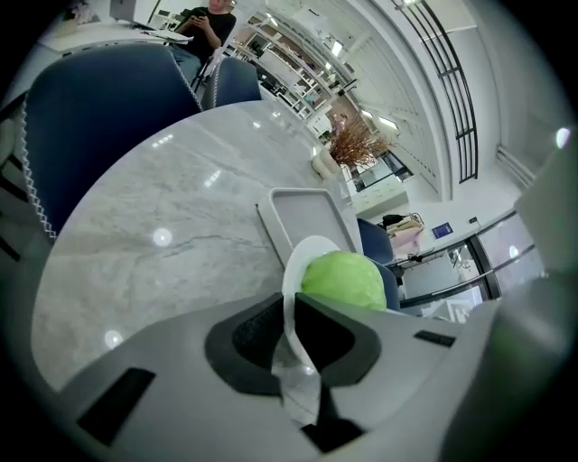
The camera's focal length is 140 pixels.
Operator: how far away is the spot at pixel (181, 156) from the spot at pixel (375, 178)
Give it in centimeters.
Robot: Best guess: 579.9 cm.
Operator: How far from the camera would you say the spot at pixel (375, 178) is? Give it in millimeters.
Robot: The spot at pixel (375, 178) sits about 4455 mm away.
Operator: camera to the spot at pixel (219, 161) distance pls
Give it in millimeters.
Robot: Roughly 193 mm.
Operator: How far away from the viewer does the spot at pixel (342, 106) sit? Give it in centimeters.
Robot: 425.6 cm.
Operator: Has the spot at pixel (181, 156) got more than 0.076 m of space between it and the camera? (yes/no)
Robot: yes
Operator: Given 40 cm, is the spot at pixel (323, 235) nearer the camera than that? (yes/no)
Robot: yes
